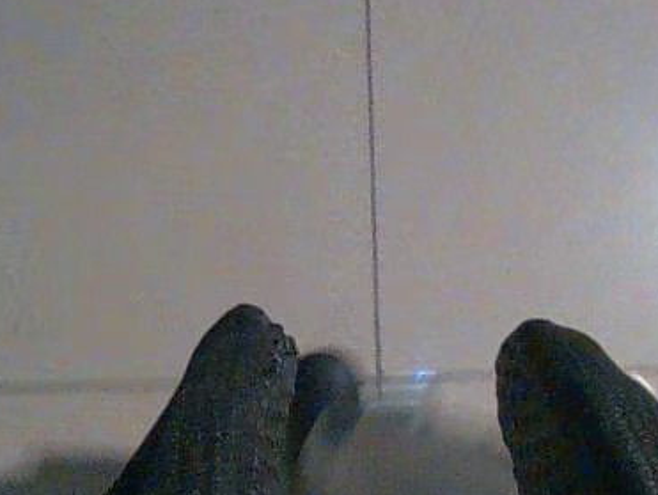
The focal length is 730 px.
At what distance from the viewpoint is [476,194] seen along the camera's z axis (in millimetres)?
627

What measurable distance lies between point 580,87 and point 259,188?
0.974 ft

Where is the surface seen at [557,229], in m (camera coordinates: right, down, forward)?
(0.197, -0.015, 0.619)

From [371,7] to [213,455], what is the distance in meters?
0.636

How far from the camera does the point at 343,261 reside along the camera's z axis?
2.014ft

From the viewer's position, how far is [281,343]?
92mm

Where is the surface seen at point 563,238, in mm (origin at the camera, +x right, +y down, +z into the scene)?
(201, -7, 618)

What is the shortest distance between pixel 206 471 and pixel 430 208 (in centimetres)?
57.1

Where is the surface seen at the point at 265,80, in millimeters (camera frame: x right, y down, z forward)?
(-57, -146, 646)

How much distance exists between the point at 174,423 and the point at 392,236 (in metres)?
0.554

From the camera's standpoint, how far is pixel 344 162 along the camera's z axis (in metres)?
0.630

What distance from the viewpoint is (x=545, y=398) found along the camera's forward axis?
0.274 feet

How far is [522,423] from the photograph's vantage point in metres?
0.093

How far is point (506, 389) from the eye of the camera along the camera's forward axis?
0.099 metres

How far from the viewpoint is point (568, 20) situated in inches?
25.69

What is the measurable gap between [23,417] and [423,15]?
496mm

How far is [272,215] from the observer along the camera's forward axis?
0.624 m
